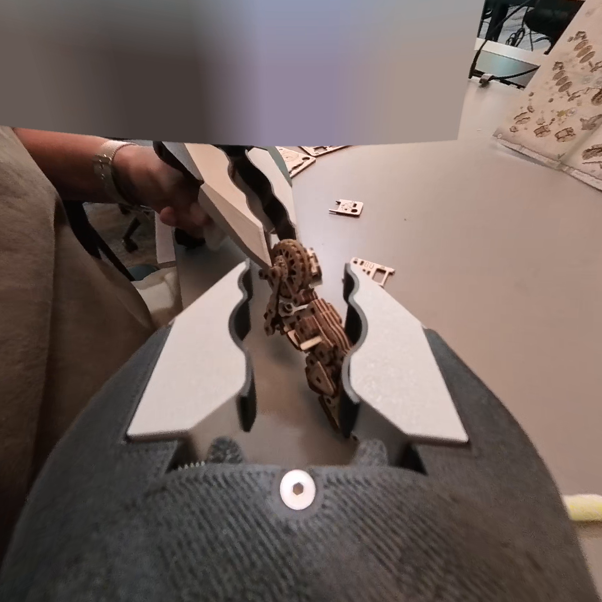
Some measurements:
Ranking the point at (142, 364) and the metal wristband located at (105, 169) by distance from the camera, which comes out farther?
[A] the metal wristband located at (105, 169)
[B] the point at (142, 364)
[A] the metal wristband located at (105, 169)
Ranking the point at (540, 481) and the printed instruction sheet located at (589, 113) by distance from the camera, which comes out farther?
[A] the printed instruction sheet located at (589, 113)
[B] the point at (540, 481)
[A] the printed instruction sheet located at (589, 113)
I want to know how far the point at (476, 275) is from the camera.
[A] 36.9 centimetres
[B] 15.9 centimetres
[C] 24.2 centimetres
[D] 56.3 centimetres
[C] 24.2 centimetres
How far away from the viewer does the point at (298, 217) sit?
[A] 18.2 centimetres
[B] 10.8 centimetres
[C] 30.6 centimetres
[C] 30.6 centimetres
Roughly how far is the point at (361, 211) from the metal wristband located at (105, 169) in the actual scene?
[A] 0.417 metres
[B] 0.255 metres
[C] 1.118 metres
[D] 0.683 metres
[B] 0.255 metres
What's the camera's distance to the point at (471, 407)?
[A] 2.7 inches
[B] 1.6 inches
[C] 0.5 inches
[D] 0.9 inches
[A] 2.7 inches
